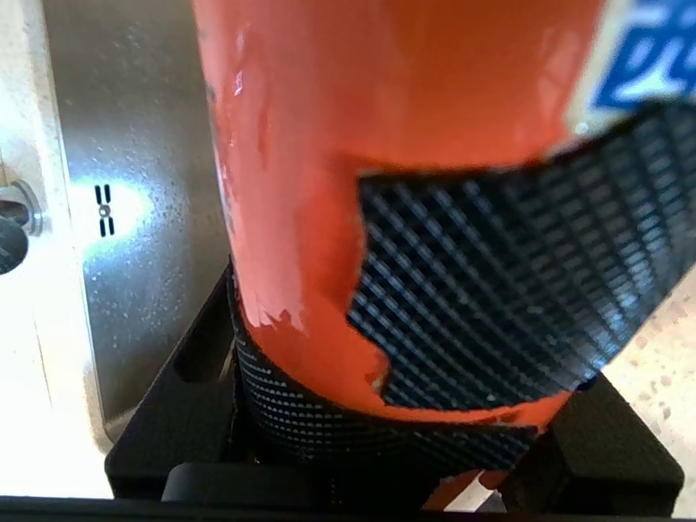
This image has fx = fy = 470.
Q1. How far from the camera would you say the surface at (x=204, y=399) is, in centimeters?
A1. 8.1 centimeters.

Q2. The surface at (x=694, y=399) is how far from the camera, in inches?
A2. 6.2 inches.

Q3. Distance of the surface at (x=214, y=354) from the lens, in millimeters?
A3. 91 millimeters.

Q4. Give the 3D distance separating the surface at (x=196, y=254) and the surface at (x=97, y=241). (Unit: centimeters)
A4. 10.8 centimeters.

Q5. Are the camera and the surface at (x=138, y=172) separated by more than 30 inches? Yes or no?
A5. No.

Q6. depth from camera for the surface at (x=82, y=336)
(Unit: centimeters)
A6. 44.0 centimeters.

